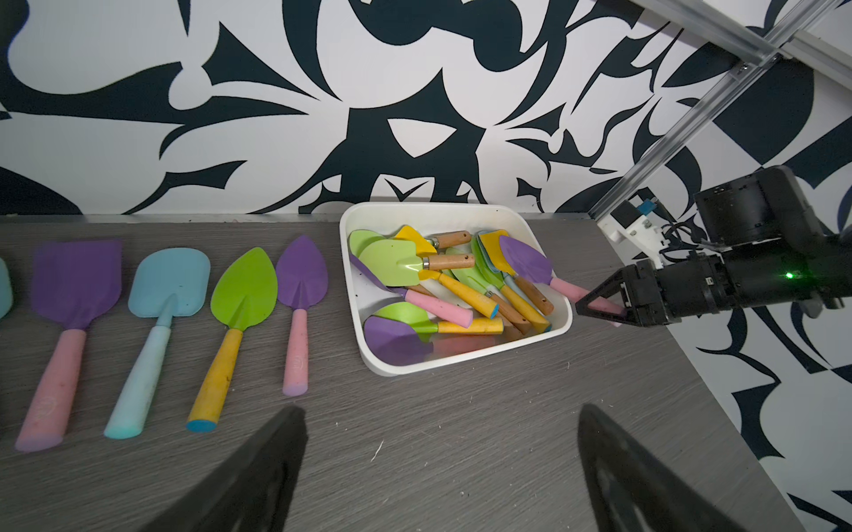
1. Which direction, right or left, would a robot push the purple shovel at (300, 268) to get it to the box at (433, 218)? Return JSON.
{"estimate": "right"}
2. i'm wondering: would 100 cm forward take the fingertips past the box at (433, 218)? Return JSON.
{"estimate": true}
